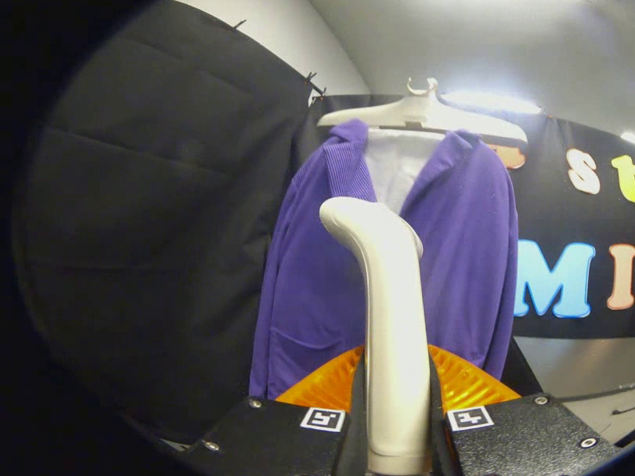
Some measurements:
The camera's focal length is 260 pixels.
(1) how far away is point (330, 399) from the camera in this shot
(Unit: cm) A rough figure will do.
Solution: About 8 centimetres
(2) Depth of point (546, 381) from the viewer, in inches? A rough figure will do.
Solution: About 9 inches
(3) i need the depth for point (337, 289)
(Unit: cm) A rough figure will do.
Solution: About 33 centimetres
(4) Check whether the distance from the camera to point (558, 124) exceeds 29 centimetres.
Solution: Yes
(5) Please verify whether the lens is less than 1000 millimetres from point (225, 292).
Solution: Yes
